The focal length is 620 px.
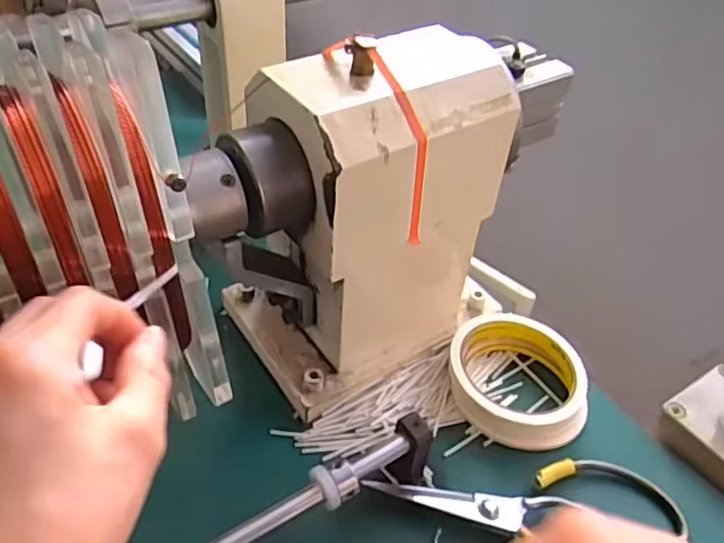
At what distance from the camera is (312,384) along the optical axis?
415mm

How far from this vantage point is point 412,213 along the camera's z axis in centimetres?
36.8

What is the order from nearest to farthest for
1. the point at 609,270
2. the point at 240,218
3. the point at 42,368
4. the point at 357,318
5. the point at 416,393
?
the point at 42,368, the point at 240,218, the point at 357,318, the point at 416,393, the point at 609,270

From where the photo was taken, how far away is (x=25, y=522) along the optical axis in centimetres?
17.3

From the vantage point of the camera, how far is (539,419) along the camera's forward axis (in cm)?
40.5

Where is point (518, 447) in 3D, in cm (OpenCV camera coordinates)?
(10.3, 11.6, 41.3)

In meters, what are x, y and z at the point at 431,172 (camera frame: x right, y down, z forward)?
(0.039, -0.057, 0.353)

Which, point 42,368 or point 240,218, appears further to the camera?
point 240,218

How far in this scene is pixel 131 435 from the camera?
0.659 feet

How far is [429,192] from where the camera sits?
362mm

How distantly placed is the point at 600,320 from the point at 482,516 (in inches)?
41.69

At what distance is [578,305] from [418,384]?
1.020m

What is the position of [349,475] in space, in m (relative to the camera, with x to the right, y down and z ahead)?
(-0.007, 0.111, 0.335)

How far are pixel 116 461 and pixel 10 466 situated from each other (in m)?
0.030

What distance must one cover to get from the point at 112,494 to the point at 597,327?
129.9 cm

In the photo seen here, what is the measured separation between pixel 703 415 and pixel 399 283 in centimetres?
23.1

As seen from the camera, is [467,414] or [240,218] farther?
[467,414]

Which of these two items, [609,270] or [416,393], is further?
[609,270]

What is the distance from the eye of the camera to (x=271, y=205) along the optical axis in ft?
1.070

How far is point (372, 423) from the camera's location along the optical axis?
0.415 meters

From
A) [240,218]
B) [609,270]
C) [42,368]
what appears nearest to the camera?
[42,368]

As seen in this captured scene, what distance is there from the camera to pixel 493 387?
45.3 cm

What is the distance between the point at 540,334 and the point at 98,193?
325 mm
